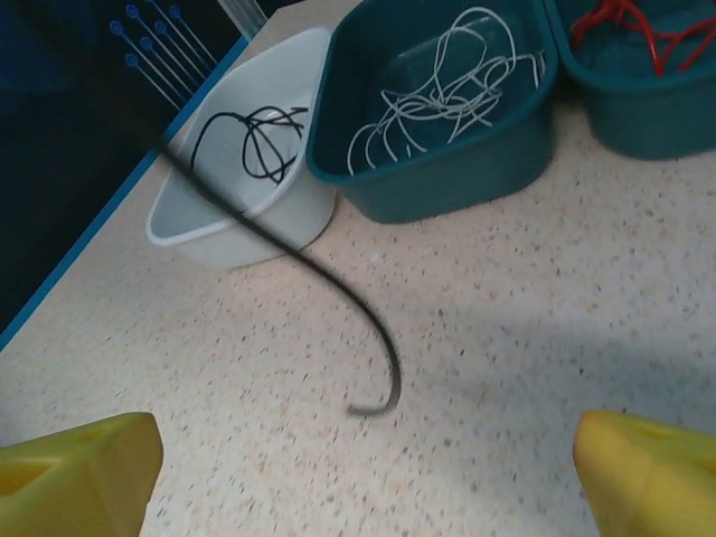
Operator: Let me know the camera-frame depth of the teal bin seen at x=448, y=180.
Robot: 25.9 centimetres
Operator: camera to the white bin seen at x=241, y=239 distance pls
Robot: 32.8 centimetres
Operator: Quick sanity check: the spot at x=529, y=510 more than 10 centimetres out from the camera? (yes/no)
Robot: yes
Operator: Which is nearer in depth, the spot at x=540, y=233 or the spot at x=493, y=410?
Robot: the spot at x=493, y=410
